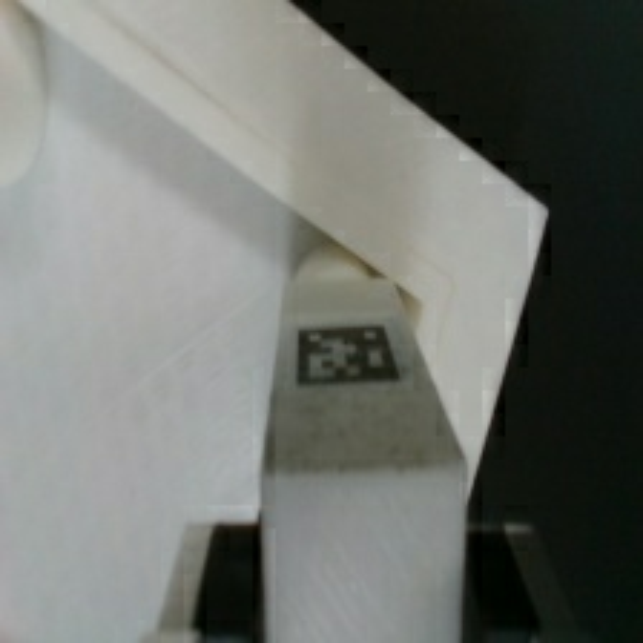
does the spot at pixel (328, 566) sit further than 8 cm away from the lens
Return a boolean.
false
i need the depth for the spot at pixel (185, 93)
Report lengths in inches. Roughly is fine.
5 in
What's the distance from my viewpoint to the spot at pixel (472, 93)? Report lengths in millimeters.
149 mm
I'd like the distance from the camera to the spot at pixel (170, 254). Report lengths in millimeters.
150 mm
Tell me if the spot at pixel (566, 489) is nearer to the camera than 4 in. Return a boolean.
false
